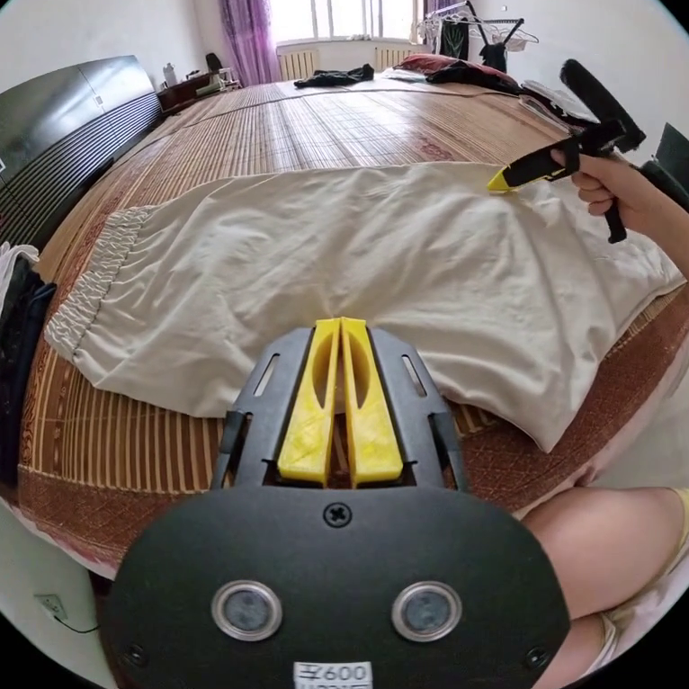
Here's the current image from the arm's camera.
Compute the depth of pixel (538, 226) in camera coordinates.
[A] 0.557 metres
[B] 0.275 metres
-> [B] 0.275 metres
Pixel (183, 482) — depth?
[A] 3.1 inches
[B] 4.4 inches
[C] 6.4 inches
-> [C] 6.4 inches
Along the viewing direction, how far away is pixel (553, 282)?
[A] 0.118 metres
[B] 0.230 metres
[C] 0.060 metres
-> [B] 0.230 metres
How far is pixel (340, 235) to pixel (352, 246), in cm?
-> 2.0 centimetres.
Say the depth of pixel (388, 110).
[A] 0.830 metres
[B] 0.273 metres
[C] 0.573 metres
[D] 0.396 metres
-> [C] 0.573 metres
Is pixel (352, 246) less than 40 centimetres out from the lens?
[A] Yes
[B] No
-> [A] Yes
